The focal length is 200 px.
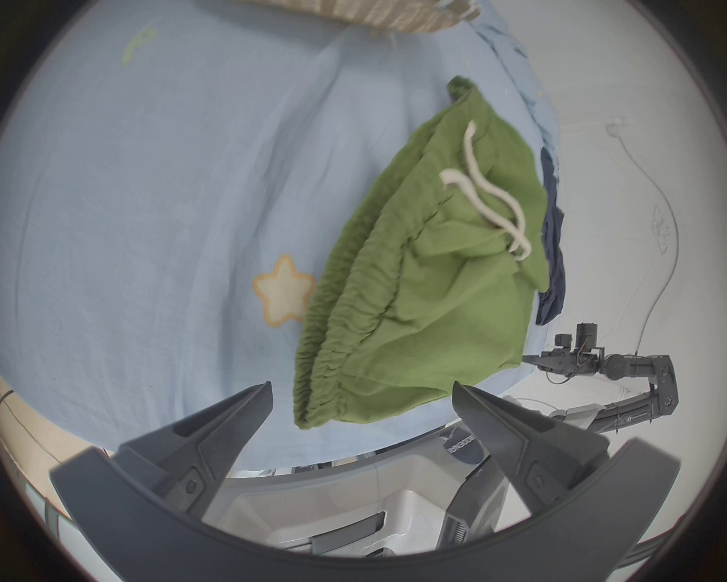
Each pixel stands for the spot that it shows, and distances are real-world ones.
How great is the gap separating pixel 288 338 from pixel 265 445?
7.9 centimetres

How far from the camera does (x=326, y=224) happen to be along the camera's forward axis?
0.110 metres

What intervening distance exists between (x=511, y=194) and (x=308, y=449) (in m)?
0.282

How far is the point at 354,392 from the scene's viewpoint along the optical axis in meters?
0.122

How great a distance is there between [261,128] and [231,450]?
0.491 feet

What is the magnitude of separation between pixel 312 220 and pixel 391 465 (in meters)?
0.252

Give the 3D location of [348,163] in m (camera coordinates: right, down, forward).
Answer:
(-0.009, -0.081, 0.111)

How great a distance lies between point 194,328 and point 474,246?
0.185 meters

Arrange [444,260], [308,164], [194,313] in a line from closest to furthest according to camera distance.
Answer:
[194,313] → [308,164] → [444,260]

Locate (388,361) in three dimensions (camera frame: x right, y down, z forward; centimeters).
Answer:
(1.7, 4.8, 13.0)

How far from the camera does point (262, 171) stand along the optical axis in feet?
0.280

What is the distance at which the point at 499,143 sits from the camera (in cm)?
12.2

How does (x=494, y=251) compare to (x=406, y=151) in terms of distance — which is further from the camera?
(x=494, y=251)

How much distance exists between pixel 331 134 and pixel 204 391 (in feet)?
0.543

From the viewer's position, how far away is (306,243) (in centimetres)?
10.6

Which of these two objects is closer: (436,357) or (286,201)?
(286,201)

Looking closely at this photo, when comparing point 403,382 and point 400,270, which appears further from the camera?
point 403,382

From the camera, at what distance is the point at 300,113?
88 millimetres

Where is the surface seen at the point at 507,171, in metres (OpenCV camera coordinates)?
(0.128, -0.107, 0.133)

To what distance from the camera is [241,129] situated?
7.4 centimetres

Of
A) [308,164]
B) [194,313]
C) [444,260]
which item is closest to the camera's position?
[194,313]

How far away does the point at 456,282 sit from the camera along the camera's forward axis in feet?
0.431

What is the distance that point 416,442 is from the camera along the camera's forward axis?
0.697ft
